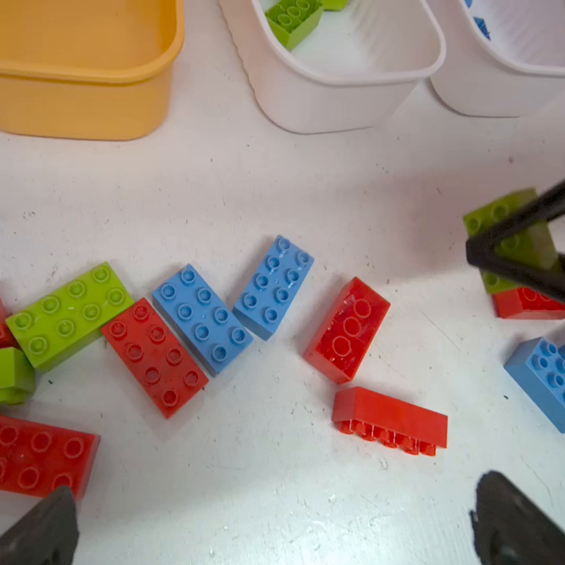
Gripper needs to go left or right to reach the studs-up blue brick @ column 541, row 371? Right
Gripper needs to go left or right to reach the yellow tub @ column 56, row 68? Left
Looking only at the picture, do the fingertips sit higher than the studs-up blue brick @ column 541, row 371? No
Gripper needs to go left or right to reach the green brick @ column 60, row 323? Left
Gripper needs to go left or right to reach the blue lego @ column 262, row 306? Right
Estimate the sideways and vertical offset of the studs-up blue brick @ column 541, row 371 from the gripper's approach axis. Right: 8.9 inches, down: 2.8 inches
